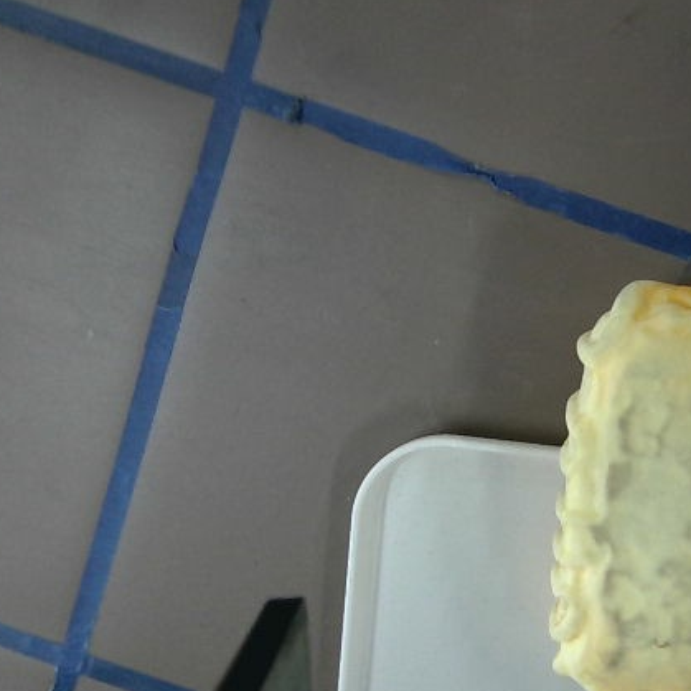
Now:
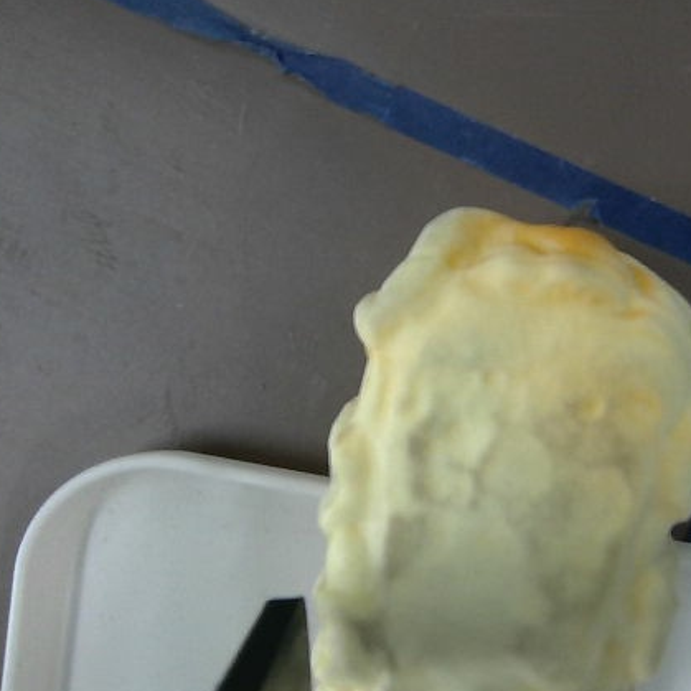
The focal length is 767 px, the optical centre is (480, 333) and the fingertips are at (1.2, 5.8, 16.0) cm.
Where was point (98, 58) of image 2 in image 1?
[377, 191]
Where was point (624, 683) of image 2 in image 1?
out of view
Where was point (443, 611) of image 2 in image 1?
[641, 517]
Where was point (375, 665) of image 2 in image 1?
[602, 551]
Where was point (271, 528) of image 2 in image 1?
[503, 479]
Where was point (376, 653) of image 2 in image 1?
[603, 544]
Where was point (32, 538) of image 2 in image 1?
[360, 497]
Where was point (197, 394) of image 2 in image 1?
[450, 397]
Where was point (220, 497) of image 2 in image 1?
[470, 461]
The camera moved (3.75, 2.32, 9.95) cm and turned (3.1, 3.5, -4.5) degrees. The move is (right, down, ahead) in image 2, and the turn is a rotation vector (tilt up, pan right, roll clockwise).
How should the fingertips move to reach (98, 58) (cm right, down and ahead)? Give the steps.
Same point in image 1: (377, 191)
Lens distortion: small
Without the rotation = (377, 191) rotated by (-3.1, -3.5, 4.5) degrees = (340, 223)
Parallax in x = 340 − 98 = 242 px
Pixels from centre = 340 − 480 = -140 px
Depth = (focal length × move right − pixels from centre × move ahead) / parallax = (767 × 3.75 − (-140) × 9.95) / 242 = (2876.25 − (-1393)) / 242 = 4269.25 / 242 = 17.6 cm
Right of the camera = (x − centre x) × depth / focal length = (98 − 480) × 17.6 / 767 = -8.8 cm
Down from the camera = (y − centre y) × depth / focal length = (58 − 333) × 17.6 / 767 = -6.3 cm
From the fingertips = (right, down, depth) − fingertips = (-8.8, -6.3, 17.6) − (1.2, 5.8, 16.0) = (-10.0, -12.1, 1.6) cm
Between the fingers? no
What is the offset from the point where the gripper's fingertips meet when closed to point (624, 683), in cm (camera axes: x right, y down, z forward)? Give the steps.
Same point in image 1: out of view, so can't triangulate
Estimated depth ≈ 14.3 cm
Right of the camera = (x − centre x) × depth / focal length = (624 − 480) × 14.3 / 767 = 2.7 cm
Down from the camera = (y − centre y) × depth / focal length = (683 − 333) × 14.3 / 767 = 6.5 cm
From the fingertips = (right, down, depth) − fingertips = (2.7, 6.5, 14.3) − (1.2, 5.8, 16.0) = (1.5, 0.7, -1.7) cm
Between the fingers? yes
